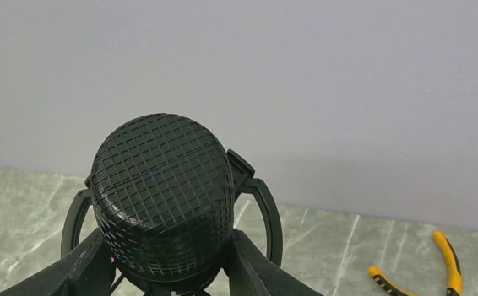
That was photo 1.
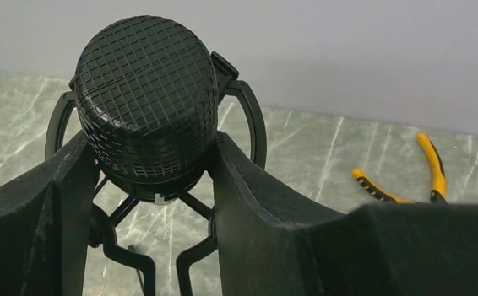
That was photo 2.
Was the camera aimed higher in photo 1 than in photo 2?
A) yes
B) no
A
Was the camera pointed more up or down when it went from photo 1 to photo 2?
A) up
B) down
B
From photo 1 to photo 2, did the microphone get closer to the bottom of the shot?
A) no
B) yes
A
